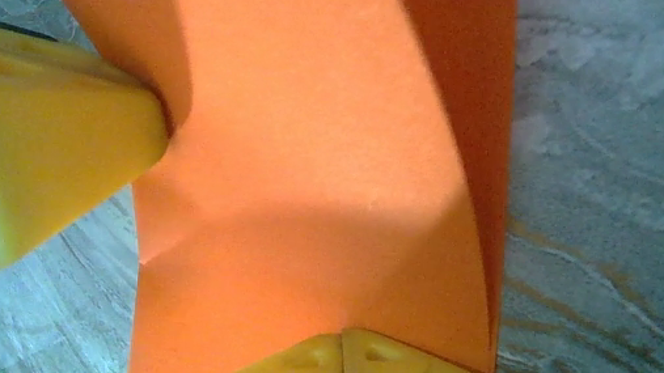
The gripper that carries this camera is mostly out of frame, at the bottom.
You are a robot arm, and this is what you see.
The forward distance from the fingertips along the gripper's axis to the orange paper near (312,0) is 10 mm.
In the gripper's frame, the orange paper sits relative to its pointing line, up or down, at 61 mm up.
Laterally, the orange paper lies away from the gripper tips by 5 mm left.
